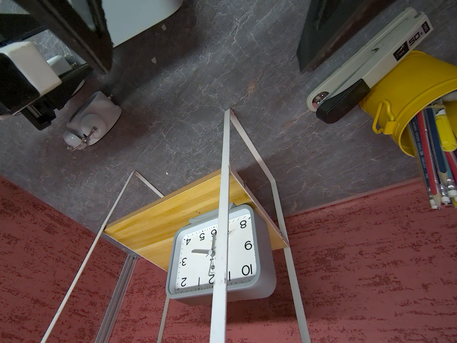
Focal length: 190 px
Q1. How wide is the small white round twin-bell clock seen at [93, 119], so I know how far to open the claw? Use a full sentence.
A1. From the image, the width of the small white round twin-bell clock seen at [93, 119] is estimated at 2.3 inches.

